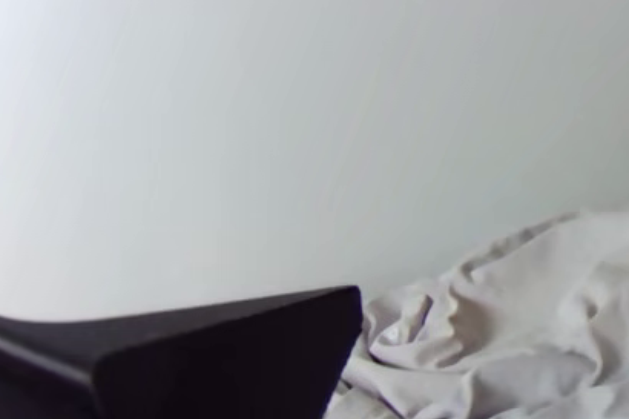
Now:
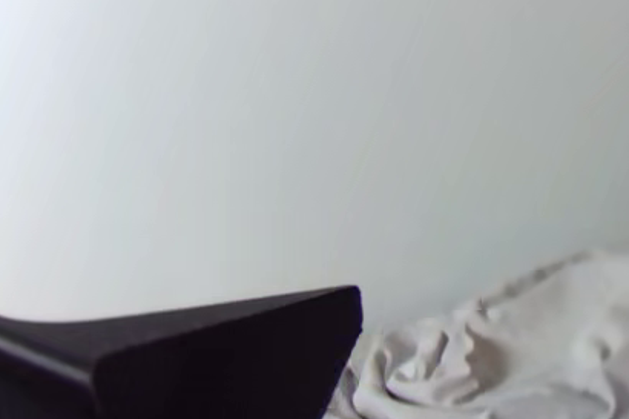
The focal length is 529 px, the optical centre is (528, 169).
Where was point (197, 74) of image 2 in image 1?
[180, 43]
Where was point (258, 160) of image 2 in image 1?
[242, 127]
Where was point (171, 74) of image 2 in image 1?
[154, 44]
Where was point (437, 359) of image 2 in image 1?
[421, 322]
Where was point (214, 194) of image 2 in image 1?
[198, 163]
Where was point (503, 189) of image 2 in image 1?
[489, 152]
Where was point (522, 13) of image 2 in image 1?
out of view
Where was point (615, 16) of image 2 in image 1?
out of view
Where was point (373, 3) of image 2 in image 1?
out of view
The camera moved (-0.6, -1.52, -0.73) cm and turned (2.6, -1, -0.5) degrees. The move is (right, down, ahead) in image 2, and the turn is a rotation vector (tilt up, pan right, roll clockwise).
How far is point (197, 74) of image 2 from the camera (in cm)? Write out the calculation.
In image 1: (180, 43)
Lens distortion: too large to triangulate
Depth by eye ≈ 52.7 cm
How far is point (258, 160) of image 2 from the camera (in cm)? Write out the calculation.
In image 1: (242, 127)
Lens distortion: too large to triangulate
Depth by eye ≈ 54.9 cm
